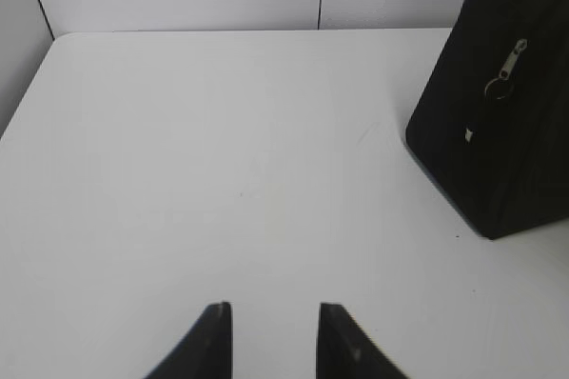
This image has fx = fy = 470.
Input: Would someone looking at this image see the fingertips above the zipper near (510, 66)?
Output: No.
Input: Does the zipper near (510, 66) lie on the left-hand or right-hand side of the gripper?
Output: Right for the zipper near (510, 66).
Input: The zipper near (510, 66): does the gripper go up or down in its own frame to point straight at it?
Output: It's up in the gripper's frame.
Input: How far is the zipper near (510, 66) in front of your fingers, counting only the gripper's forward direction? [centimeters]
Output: Estimated 28.9 cm.
